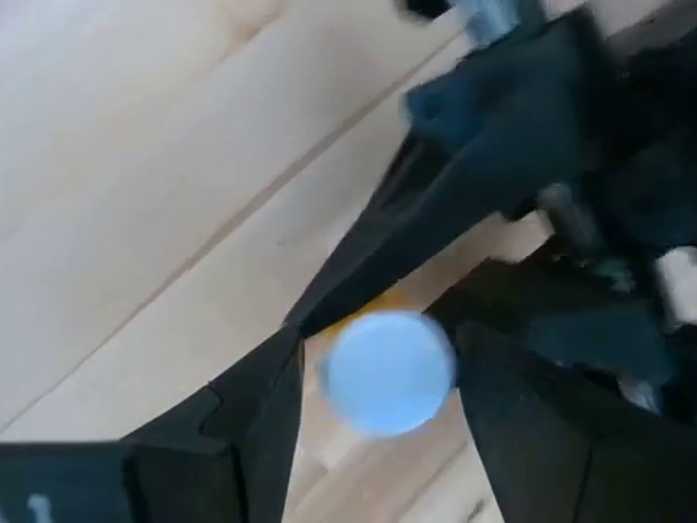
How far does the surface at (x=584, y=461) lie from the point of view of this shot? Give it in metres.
~0.059 metres
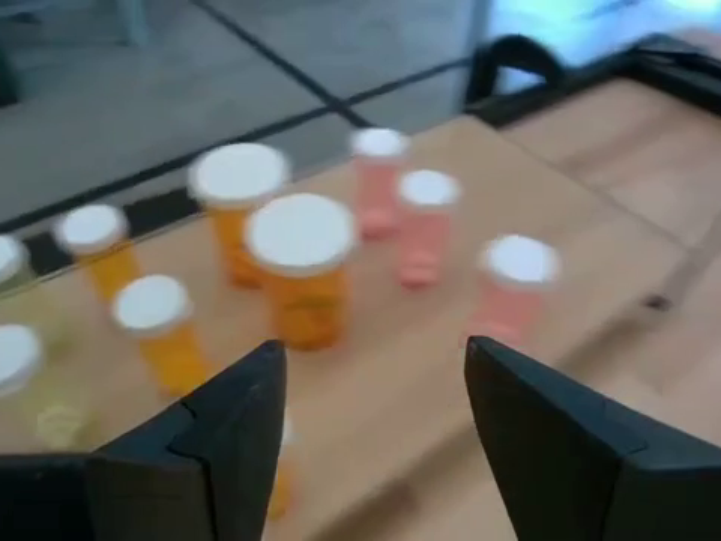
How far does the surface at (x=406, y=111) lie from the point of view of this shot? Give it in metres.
~2.102 metres
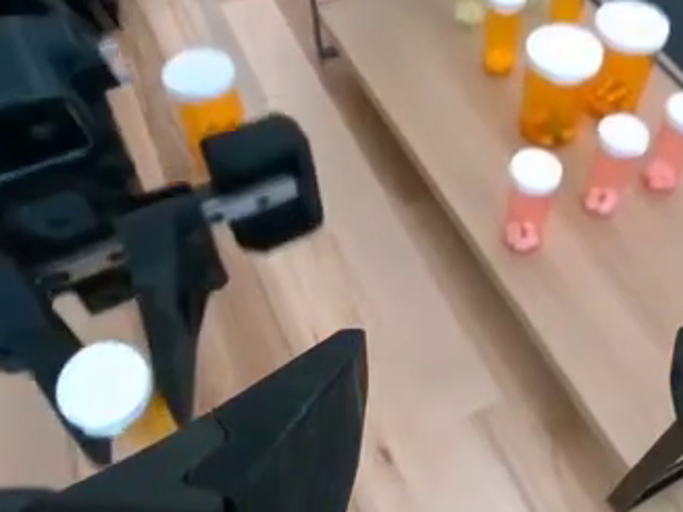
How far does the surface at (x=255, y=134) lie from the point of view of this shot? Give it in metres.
~0.278 metres
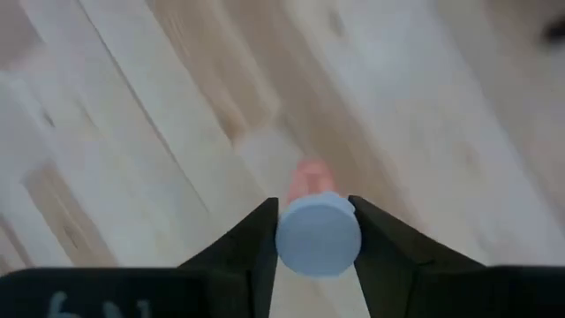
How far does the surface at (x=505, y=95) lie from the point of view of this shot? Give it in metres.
~0.167 metres
